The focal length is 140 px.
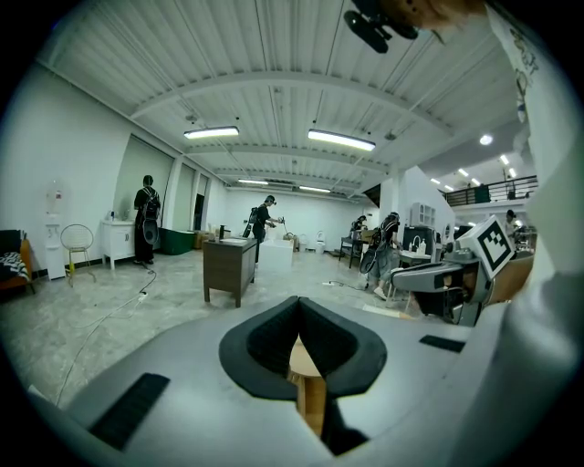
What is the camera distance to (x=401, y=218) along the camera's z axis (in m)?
2.720

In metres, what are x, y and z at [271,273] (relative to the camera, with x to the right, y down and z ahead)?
(-0.514, 0.890, 2.808)

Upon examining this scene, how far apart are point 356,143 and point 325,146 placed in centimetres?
100.0

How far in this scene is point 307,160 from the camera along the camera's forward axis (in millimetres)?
3713

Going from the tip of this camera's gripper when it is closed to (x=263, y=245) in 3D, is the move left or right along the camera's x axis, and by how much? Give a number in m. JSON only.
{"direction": "left", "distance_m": 0.713}

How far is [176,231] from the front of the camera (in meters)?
2.763

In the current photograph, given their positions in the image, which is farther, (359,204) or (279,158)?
(359,204)

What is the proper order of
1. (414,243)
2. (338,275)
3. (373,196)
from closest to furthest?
(414,243) < (338,275) < (373,196)

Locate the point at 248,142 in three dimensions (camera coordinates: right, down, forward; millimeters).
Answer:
(-1150, -2164, 2921)

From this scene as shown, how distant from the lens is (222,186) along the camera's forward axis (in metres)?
5.238

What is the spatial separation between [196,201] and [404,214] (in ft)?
21.182

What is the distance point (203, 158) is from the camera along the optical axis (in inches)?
144.36

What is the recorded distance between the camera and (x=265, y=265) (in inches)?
115.56

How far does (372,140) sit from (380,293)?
9.588 ft

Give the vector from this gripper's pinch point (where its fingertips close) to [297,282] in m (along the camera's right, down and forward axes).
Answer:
(0.032, 0.917, 2.395)

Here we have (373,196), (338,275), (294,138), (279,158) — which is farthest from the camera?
(373,196)

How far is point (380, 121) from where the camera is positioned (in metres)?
1.716

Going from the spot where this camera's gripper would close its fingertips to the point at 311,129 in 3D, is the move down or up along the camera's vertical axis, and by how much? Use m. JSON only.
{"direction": "up", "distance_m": 1.707}

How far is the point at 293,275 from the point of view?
9.165 feet

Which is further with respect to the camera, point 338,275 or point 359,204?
point 359,204

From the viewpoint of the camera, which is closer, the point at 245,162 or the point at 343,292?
the point at 343,292

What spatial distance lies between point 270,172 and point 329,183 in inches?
86.80

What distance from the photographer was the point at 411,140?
6.067 feet

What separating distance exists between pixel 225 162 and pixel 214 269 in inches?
163.72

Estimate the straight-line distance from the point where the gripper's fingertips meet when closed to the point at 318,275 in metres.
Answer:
3.121

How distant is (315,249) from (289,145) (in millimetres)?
3774

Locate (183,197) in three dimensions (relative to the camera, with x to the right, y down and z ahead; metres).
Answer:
(-3.552, -1.072, 3.593)
